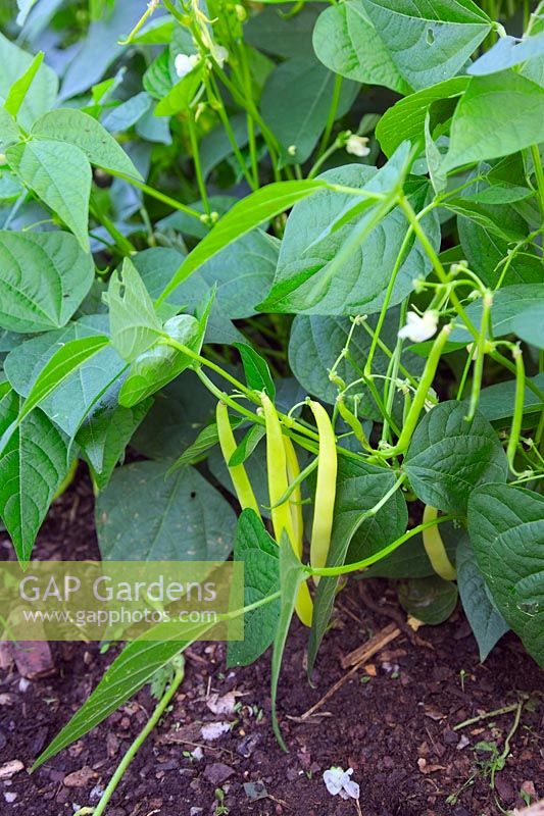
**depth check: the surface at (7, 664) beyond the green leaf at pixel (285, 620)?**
yes

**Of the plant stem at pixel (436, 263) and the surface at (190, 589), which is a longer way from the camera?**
the surface at (190, 589)

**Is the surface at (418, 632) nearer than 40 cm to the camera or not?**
no

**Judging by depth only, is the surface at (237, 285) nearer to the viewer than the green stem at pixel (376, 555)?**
no

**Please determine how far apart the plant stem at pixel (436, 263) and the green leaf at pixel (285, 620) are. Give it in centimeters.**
about 20.4 cm

